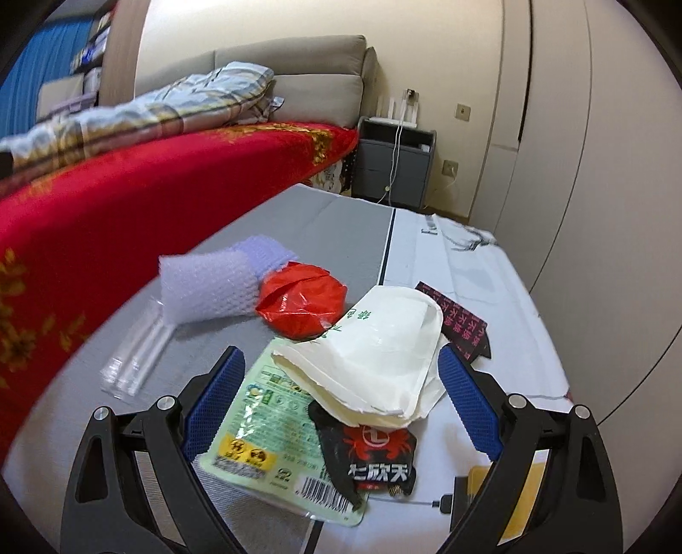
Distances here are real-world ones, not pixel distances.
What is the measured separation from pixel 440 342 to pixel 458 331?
1.7 centimetres

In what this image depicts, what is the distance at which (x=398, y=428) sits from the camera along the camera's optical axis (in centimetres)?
12.5

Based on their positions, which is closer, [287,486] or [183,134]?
[287,486]

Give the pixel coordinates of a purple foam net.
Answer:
(209, 285)

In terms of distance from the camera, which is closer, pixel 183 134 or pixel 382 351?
pixel 382 351

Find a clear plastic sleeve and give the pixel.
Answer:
(137, 358)

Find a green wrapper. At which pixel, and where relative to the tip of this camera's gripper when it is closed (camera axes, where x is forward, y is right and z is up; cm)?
(264,426), offset (0.6, -4.7, -5.2)

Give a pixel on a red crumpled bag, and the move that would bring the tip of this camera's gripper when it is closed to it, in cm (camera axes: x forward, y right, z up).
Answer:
(302, 298), offset (8.5, -3.3, 2.1)

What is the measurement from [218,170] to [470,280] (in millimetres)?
398

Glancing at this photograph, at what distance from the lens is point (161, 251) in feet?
0.842

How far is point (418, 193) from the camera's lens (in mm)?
1063

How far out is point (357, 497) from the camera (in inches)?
4.18

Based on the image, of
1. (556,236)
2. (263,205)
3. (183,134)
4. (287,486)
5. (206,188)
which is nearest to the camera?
(287,486)

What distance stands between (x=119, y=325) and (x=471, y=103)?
1.601m

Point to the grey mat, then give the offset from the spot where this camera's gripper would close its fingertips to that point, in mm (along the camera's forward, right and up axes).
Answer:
[323, 217], offset (304, -31, 142)

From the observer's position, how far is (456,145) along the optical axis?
1.197 m

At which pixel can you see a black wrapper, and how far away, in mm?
[374, 459], 113 mm

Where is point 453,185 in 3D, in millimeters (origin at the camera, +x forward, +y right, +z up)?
(1320, 631, 533)

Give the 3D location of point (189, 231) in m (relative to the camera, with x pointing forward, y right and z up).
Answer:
(0.299, -0.201, 0.064)

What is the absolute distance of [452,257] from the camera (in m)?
0.370

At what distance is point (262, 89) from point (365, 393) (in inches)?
47.79

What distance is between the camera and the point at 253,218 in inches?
15.51

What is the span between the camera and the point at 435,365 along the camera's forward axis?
18.5 centimetres
